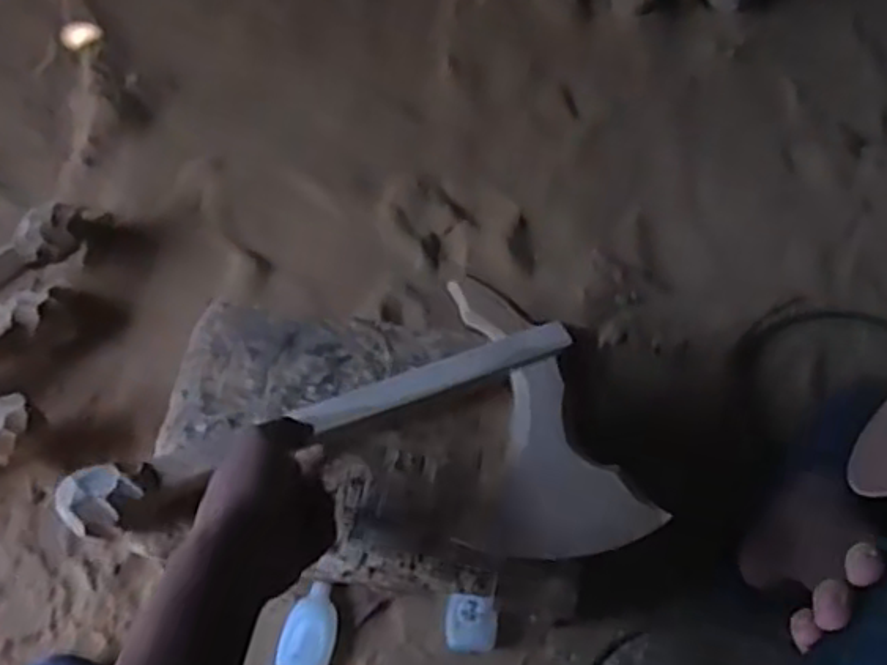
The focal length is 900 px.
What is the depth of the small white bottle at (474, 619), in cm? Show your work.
Edges: (471, 594), (471, 653)
Real size ≈ 5.3 cm
Size in the image = 653 − 594 = 59 px
Distance from the camera = focal length × real size / size in the image = 900 × 5.3 / 59 = 80.8 cm
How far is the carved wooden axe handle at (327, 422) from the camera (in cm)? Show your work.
Edges: (53, 509), (571, 341)
Real size ≈ 39.6 cm
Size in the image = √((571 − 53)² + (509 − 341)²) = 545 px
Distance from the camera = focal length × real size / size in the image = 900 × 39.6 / 545 = 65.4 cm
